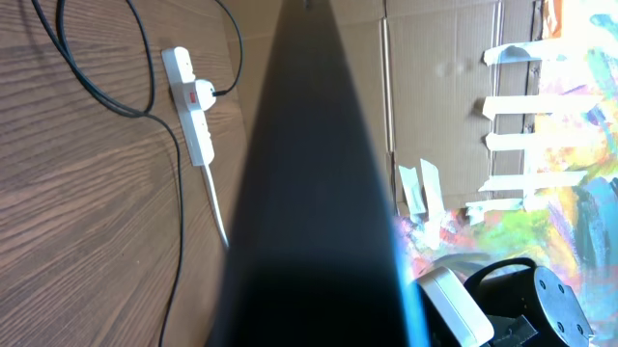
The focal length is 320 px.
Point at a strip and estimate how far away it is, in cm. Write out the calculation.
Position in the image: (533, 104)
Edges: (483, 108), (595, 105)
Apparent span = sqrt((595 - 483)**2 + (108 - 105)**2) = 112 px
True span ~ 32.4 cm
Distance from the camera = focal length * true span / apparent span = 320 * 32.4 / 112 = 92.6 cm
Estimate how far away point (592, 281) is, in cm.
112.7
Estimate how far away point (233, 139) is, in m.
0.825
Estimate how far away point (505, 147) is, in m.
0.982
